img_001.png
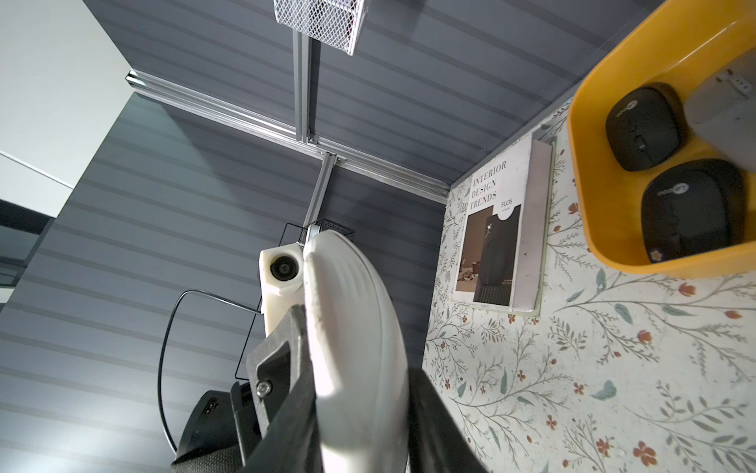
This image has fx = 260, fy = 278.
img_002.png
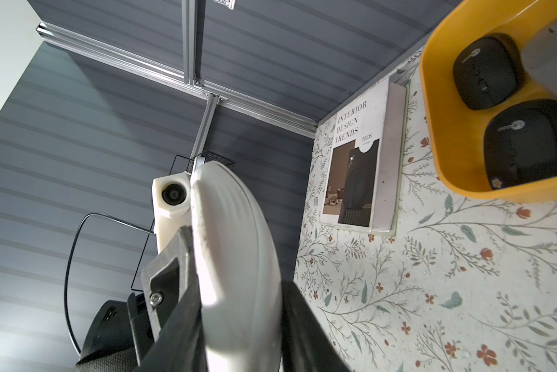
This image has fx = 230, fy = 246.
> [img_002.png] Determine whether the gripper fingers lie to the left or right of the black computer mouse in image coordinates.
left
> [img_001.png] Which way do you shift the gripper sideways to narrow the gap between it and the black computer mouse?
right
